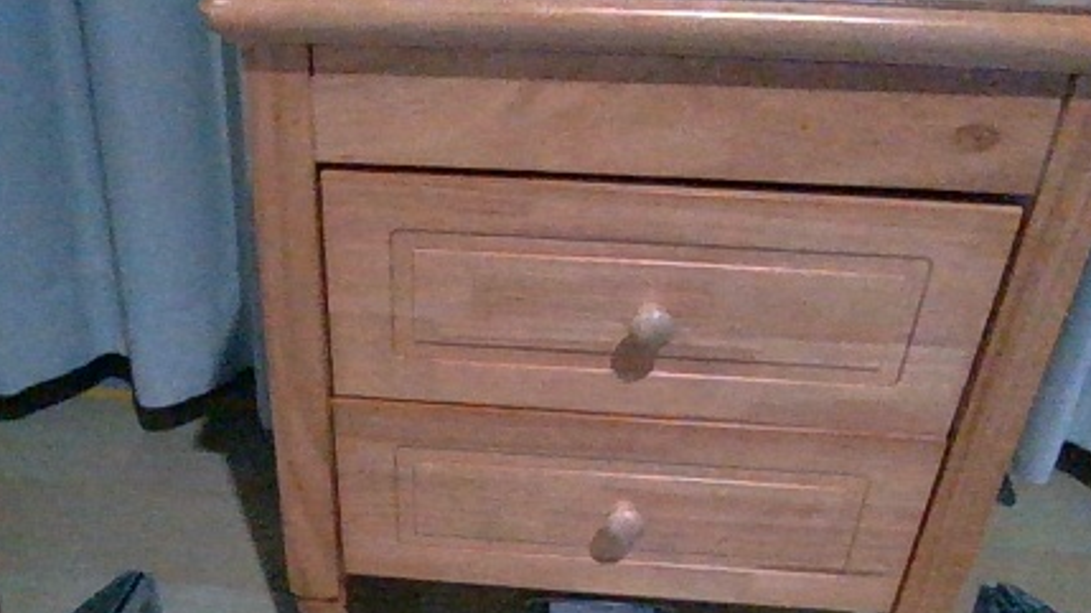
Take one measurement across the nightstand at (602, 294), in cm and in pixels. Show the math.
True size ≈ 40.8 cm
Opposite edges: (261, 270), (1060, 328)
Size in pixels = √((1060 - 261)² + (328 - 270)²) = 801 px
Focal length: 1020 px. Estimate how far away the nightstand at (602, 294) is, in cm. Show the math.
Depth = focal length · true size / size in pixels = 1020 · 40.8 / 801 = 52.0 cm
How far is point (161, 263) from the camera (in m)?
0.874
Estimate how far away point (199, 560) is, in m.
0.862
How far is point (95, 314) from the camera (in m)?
0.986
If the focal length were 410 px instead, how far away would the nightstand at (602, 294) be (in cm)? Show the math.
Depth = focal length · true size / size in pixels = 410 · 40.8 / 801 = 20.9 cm
